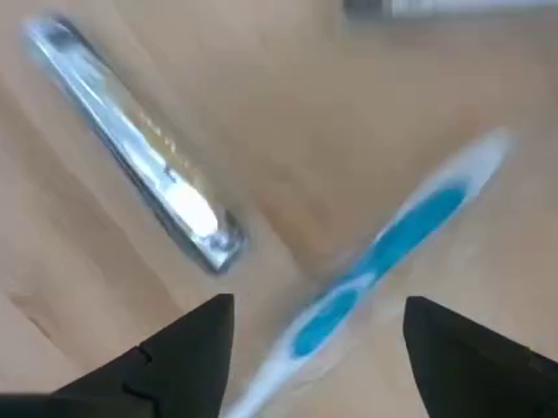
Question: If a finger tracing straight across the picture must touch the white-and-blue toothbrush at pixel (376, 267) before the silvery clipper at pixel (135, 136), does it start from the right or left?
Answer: Right

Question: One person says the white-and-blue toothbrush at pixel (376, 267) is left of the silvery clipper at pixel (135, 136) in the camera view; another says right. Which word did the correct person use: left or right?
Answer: Right

